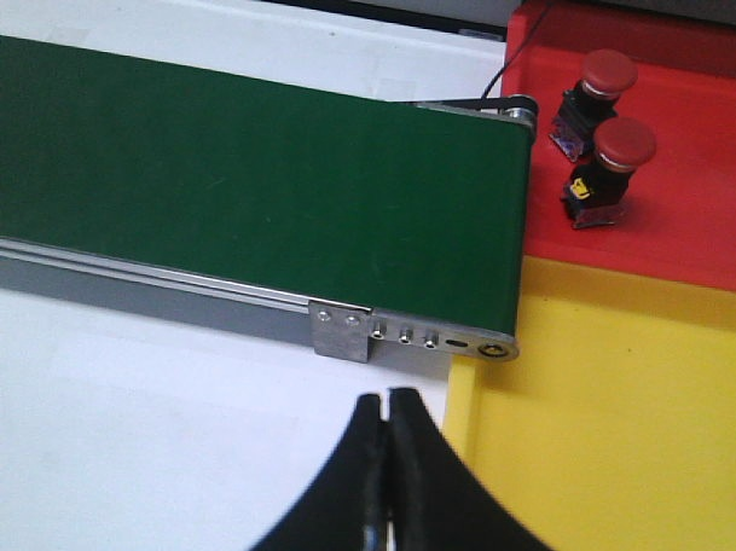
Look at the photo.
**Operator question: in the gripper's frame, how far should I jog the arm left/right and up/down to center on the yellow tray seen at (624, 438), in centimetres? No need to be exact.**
right: 14; down: 14

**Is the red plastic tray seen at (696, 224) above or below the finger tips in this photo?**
above

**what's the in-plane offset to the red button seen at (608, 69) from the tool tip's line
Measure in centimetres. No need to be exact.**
right: 15; up: 6

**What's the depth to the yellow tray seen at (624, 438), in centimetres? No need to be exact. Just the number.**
36

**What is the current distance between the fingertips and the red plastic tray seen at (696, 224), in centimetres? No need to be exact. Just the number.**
40

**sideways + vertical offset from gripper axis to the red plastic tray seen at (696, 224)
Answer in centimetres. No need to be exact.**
right: 22; down: 5

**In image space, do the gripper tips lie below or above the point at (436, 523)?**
above

